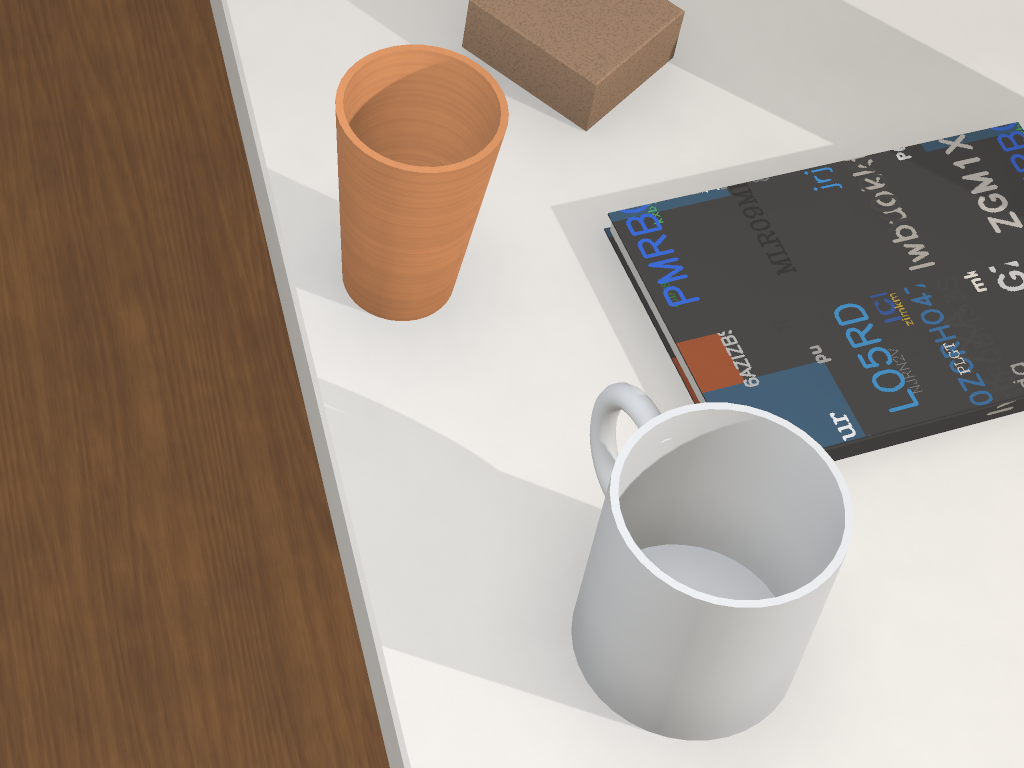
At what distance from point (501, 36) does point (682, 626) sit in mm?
336

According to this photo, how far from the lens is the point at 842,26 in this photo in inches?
45.33

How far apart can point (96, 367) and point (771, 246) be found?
1.11 m

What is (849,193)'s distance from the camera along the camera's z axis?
107.4 cm

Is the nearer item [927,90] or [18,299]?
[927,90]

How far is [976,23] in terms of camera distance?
3.818 ft

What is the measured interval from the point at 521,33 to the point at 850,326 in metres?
0.19

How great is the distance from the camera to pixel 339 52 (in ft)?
3.61

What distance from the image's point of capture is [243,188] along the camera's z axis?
86.51 inches

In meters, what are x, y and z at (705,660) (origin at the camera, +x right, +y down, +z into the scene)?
(0.067, 0.096, 0.871)

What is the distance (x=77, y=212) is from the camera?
2158 mm

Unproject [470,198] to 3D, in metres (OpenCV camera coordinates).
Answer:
(-0.016, -0.071, 0.957)

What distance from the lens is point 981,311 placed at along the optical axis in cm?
104.3

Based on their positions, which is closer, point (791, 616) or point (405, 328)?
point (791, 616)

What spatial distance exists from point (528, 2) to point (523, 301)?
0.479 feet

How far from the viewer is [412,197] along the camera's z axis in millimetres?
942

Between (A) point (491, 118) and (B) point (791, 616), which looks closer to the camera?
(B) point (791, 616)

